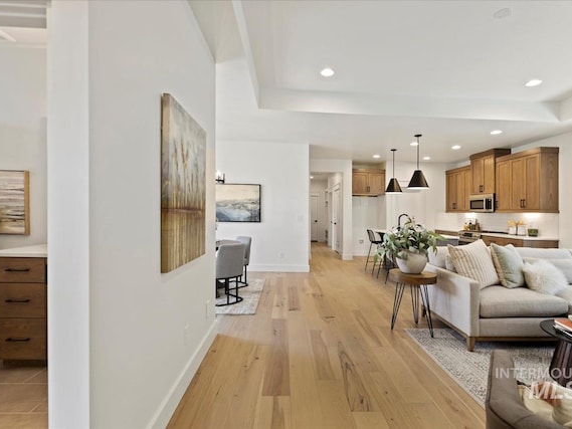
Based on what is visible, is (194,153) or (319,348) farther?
(319,348)

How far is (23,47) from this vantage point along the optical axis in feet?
8.47

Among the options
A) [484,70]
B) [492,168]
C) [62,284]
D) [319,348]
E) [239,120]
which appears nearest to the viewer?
[62,284]

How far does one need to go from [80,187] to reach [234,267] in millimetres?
2762

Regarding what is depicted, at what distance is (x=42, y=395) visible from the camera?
6.26ft

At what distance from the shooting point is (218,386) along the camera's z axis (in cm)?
200

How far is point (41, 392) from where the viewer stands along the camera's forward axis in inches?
76.5

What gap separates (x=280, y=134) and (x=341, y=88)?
157 centimetres

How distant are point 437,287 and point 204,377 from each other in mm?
2430

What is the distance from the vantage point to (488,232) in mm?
6113

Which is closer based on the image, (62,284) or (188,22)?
(62,284)

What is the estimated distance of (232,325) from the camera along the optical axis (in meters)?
3.06

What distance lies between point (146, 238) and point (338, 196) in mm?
6936

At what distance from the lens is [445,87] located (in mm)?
3655

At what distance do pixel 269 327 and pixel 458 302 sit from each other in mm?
1874

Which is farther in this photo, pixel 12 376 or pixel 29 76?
pixel 29 76

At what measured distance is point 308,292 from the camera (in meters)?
4.27

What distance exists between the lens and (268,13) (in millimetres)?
2331

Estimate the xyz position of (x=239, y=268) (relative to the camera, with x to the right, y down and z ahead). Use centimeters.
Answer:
(-60, 71, 371)

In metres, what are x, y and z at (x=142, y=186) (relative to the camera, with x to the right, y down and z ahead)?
(-0.70, -0.14, 1.40)

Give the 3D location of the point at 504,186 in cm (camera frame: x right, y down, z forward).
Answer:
(442, -57, 549)

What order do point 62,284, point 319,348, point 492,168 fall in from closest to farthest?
point 62,284
point 319,348
point 492,168

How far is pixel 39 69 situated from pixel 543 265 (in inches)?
202
